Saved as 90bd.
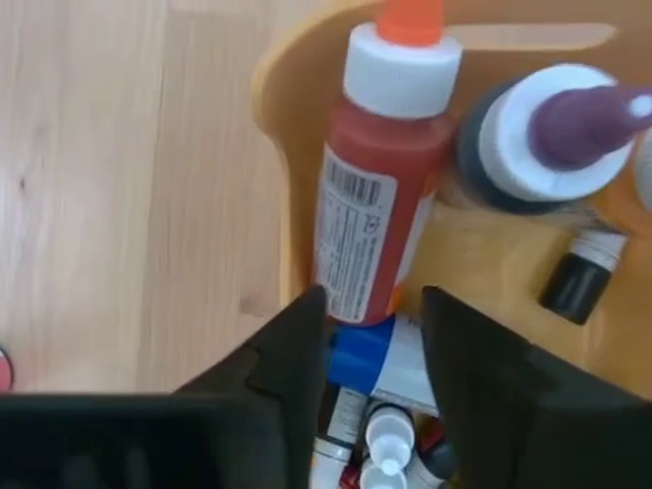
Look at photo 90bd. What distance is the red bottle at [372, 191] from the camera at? Roughly 0.120 metres.
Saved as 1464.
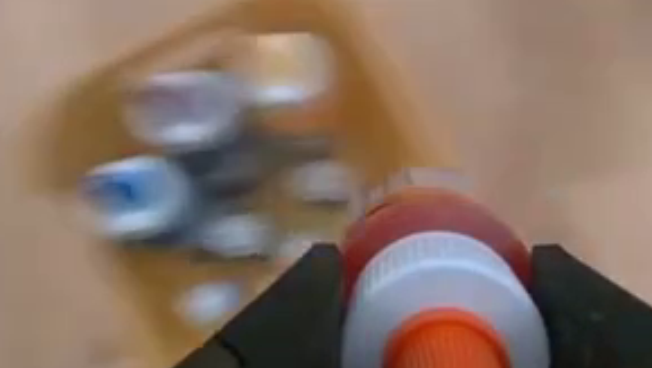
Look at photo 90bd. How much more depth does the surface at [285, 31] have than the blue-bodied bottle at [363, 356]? Roughly 0.027 metres.
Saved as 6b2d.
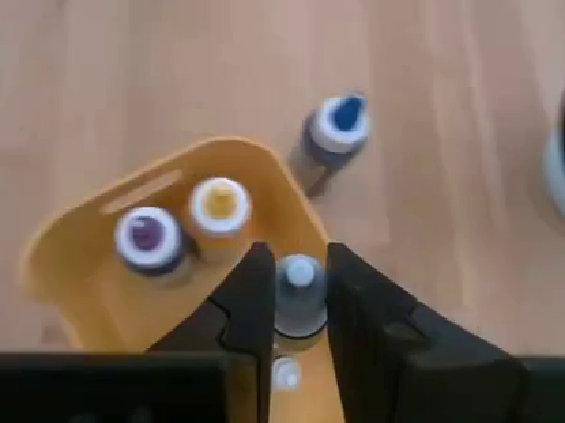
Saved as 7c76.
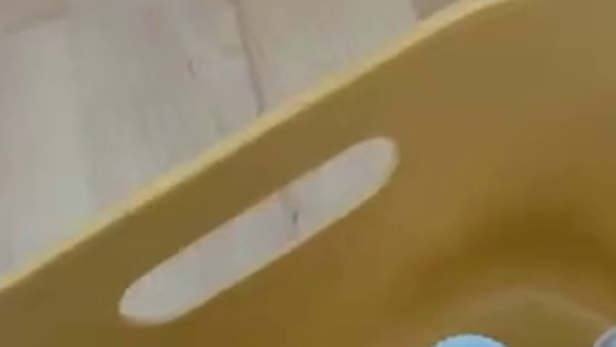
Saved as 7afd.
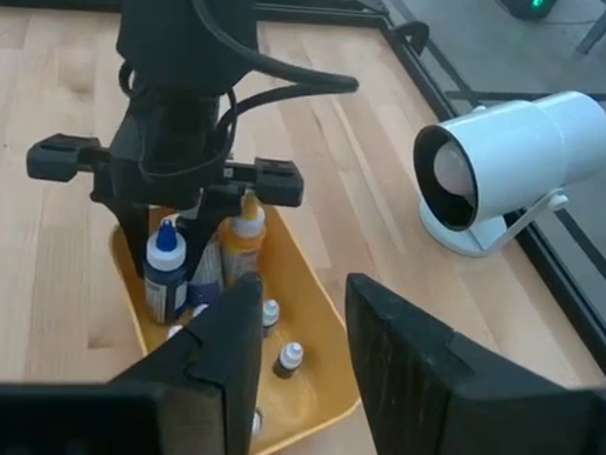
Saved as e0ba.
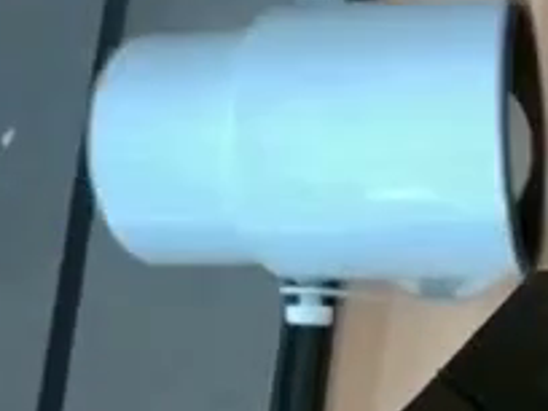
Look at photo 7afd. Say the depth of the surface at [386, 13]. Roughly 0.814 metres.
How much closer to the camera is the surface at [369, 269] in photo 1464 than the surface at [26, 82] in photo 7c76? 0.116 metres.
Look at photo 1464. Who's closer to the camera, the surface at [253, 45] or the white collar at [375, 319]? The white collar at [375, 319].
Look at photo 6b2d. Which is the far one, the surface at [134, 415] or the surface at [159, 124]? The surface at [159, 124].
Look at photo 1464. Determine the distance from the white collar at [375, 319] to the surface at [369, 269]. Roughly 0.008 metres.
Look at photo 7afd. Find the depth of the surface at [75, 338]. Roughly 0.357 metres.
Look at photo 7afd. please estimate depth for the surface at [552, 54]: Roughly 2.849 metres.
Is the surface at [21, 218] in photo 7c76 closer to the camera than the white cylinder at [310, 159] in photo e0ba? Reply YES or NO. YES.
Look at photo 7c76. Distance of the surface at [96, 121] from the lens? Roughly 0.204 metres.
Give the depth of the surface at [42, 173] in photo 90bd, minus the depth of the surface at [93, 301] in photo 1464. -0.143 metres.
